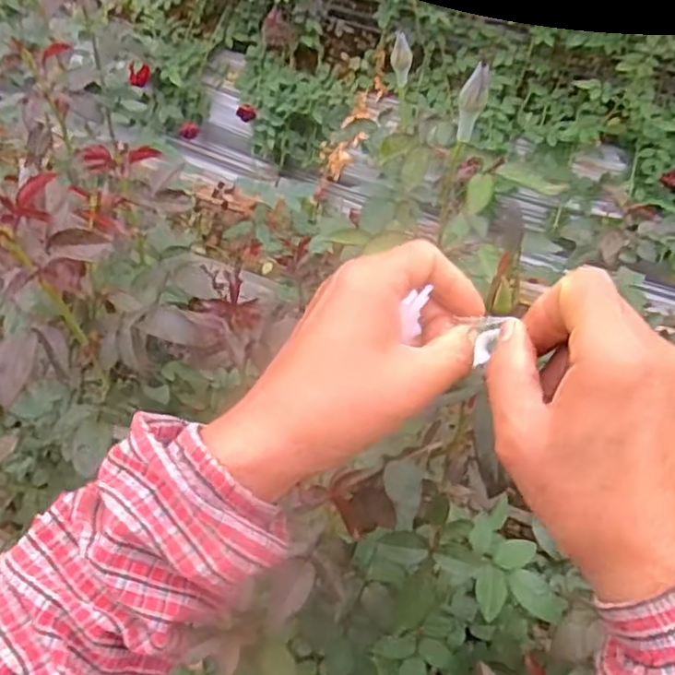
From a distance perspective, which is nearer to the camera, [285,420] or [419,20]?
[285,420]

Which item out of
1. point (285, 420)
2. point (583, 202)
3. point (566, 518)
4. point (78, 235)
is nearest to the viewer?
point (566, 518)

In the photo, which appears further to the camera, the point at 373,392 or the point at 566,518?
the point at 373,392

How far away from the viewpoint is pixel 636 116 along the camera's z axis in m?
1.673

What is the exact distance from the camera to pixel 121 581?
0.912 feet

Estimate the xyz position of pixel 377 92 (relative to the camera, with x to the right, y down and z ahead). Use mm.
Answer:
(116, -709, 1964)

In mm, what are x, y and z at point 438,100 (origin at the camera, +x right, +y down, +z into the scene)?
(283, -665, 1901)

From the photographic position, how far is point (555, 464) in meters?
0.272

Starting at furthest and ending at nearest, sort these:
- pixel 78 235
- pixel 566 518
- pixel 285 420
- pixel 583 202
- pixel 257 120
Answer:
pixel 257 120, pixel 583 202, pixel 78 235, pixel 285 420, pixel 566 518

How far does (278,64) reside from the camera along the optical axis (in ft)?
6.457

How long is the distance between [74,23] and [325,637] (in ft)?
7.520

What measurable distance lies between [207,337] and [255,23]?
1769mm

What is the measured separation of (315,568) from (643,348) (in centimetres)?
33.7

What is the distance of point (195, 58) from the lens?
2.068 metres

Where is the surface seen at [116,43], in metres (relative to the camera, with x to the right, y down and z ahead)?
(-0.690, -0.918, 2.120)

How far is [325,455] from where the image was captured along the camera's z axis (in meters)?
0.312

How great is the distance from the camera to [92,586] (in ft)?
0.949

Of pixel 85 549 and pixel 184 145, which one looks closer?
pixel 85 549

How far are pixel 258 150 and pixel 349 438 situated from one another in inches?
71.96

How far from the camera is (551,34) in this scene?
1743mm

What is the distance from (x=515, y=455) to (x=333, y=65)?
191.8 cm

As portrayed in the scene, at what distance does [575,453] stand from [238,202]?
1.993m

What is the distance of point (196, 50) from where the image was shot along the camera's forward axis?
2.064 metres
